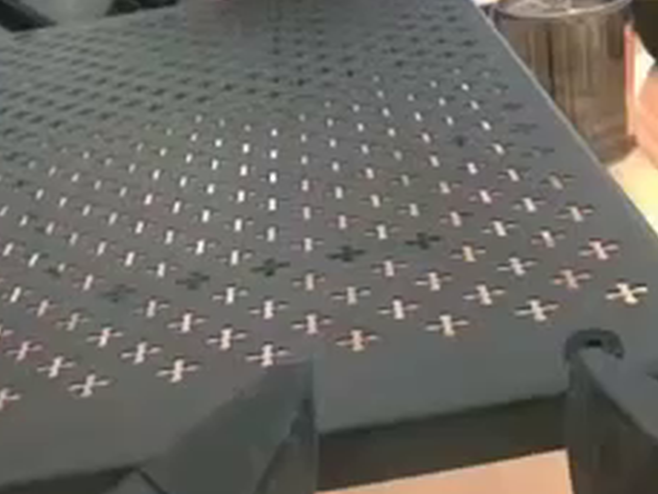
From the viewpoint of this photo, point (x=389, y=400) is 144 millimetres away.
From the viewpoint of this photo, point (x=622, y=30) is 500 millimetres away.
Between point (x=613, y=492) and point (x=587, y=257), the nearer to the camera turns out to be point (x=613, y=492).
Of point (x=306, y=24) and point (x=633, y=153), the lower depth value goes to point (x=306, y=24).
